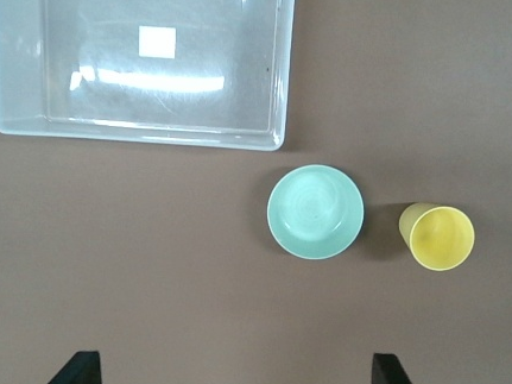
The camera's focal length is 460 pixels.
Q1. What would the coordinates of the cup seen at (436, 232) be in the camera's reference frame (x right, y down, z forward), in centimeters?
A1. (22.8, 3.3, 61.1)

Q2. quick one: x, y, z of the white label from the camera in centimeters? axes x right, y down, z forward.
A2. (-13.5, -20.8, 57.4)

